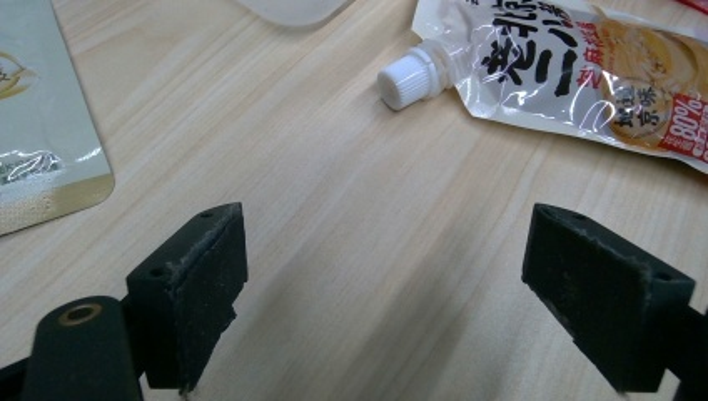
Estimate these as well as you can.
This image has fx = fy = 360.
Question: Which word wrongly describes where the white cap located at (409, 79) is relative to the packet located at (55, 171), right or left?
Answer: left

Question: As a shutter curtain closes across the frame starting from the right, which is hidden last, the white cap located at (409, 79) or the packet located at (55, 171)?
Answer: the packet

